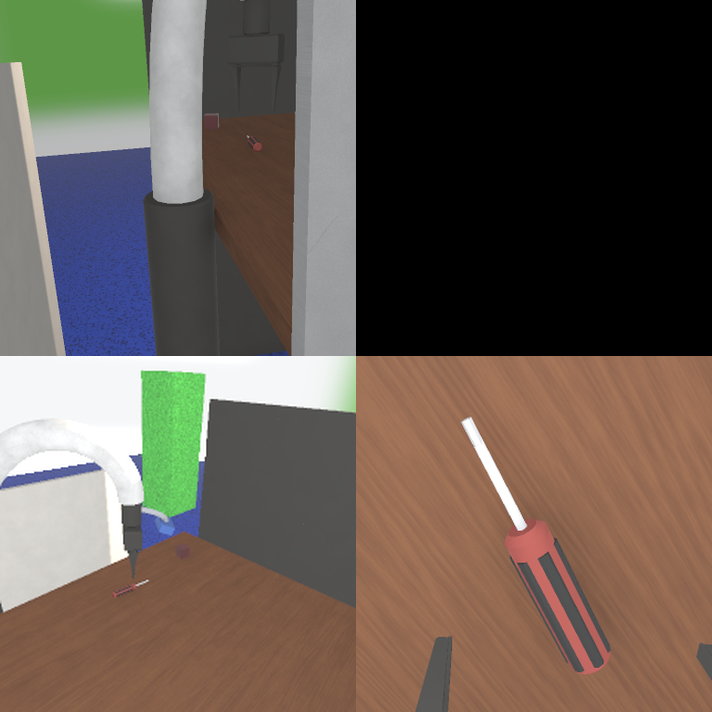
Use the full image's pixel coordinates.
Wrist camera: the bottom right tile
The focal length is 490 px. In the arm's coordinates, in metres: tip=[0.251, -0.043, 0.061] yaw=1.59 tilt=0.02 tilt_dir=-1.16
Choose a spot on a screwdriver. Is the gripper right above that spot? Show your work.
Screwdriver: pixel (548, 578)
Spot straight below the gripper: (550, 553)
Offset right in the picture ≈ 0.000 m
Offset up in the picture ≈ -0.009 m
Picture right, in the arm's axes = (cos(yaw), sin(yaw)) = (cos(1.59), sin(1.59)) = (-0.019, 1.000)
Picture up, in the arm's axes = (-sin(yaw), cos(yaw)) = (-1.000, -0.019)
Move = offset right × picture right + offset up × picture up = 0.000 × (-0.019, 1.000) + (-0.009) × (-1.000, -0.019) = (0.009, 0.000) m
New position = tip + move = (0.251, -0.043) + (0.009, 0.000) = (0.260, -0.043) m
Distance to move = √(0.009² + 0.000²) = 0.009 m
Lined up (within 0.02 m)? 0.009 < 0.02, so yes
